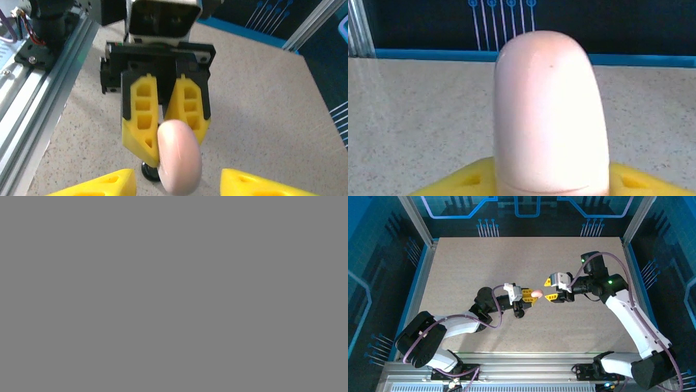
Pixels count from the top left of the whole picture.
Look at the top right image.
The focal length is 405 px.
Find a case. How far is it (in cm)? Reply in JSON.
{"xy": [549, 133], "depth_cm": 6.5}
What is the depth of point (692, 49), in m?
0.673
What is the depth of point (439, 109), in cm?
57.0
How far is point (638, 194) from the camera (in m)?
0.071
